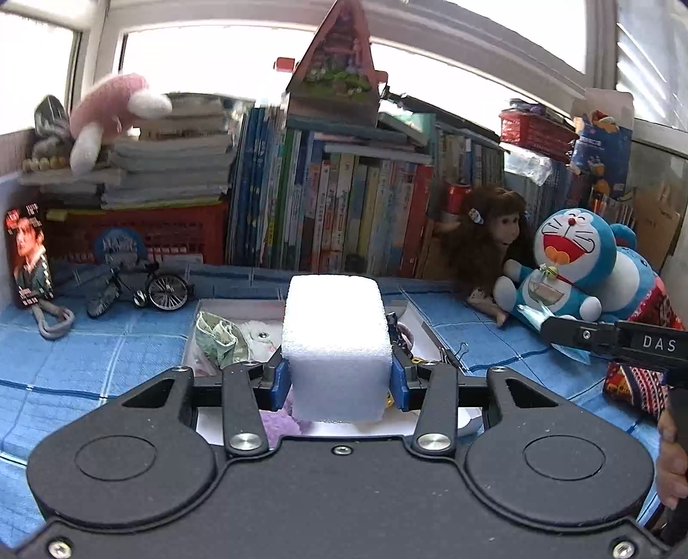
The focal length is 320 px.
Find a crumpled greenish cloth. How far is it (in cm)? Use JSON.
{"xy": [219, 338], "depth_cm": 27.8}
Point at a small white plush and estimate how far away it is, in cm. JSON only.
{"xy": [258, 338], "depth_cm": 33.5}
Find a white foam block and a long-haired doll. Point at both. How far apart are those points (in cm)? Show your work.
White foam block: at (337, 348), depth ≈ 12.6 cm
Long-haired doll: at (481, 232), depth ≈ 54.3 cm
Offset across the image ≈ 27.4 cm
Depth offset = 54.3 − 12.6 = 41.7 cm
Total distance = √(offset across the image² + depth offset²) = √(27.4² + 41.7²) = 49.9 cm
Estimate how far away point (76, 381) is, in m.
0.250
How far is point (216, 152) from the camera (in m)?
0.422
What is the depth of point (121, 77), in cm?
34.4
